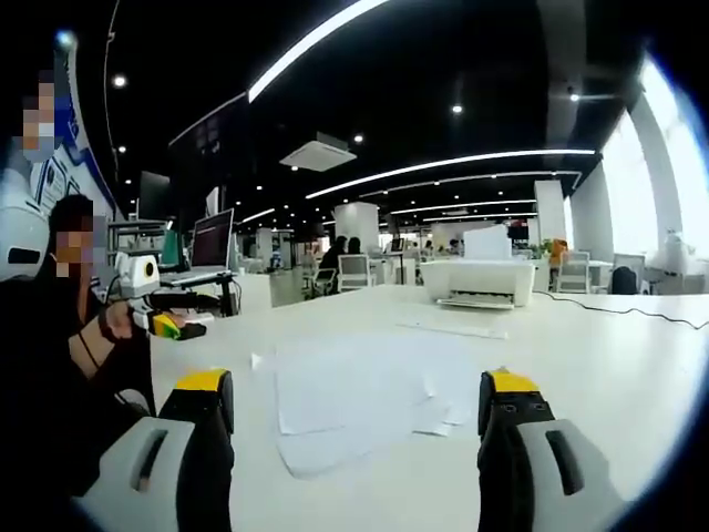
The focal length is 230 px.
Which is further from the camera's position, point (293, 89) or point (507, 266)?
point (293, 89)

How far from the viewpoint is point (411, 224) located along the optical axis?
551.6cm

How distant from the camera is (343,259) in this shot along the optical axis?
134.54 inches

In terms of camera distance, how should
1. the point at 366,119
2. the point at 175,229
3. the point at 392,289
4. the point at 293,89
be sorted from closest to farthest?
the point at 392,289 < the point at 175,229 < the point at 293,89 < the point at 366,119

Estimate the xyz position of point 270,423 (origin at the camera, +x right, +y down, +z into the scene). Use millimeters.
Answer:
(-100, 184, 219)

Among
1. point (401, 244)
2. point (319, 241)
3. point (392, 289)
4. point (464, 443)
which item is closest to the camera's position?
point (464, 443)

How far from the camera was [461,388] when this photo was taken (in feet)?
0.906

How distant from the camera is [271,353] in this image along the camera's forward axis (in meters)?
0.431

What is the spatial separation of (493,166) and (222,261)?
17.924 feet

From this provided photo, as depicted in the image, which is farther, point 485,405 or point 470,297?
point 470,297

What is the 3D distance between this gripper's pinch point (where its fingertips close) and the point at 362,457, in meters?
0.135

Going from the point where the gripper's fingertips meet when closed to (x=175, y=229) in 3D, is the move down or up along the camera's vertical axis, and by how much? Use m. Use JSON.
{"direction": "up", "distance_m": 0.337}

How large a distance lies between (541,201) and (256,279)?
5828mm

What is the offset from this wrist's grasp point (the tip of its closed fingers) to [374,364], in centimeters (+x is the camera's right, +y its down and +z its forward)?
(2.4, 11.1, 25.7)

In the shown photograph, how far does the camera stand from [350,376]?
1.128ft

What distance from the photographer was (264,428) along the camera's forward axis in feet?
0.684

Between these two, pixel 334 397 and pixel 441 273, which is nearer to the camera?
pixel 334 397

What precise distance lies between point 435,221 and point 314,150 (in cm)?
350.1

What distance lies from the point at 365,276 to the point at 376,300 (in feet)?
8.009

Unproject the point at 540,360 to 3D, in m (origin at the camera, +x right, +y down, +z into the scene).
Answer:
(0.329, 0.163, 0.293)

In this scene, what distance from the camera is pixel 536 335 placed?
39.8 centimetres

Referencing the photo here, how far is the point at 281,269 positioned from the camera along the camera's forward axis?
5.282m

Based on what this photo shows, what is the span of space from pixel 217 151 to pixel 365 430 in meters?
1.014

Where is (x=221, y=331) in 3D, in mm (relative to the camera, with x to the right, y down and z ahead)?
(-361, 170, 540)

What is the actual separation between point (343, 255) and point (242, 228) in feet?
10.678

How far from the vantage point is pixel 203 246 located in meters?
0.887

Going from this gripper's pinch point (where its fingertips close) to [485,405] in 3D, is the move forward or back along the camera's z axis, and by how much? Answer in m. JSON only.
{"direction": "back", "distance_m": 0.048}
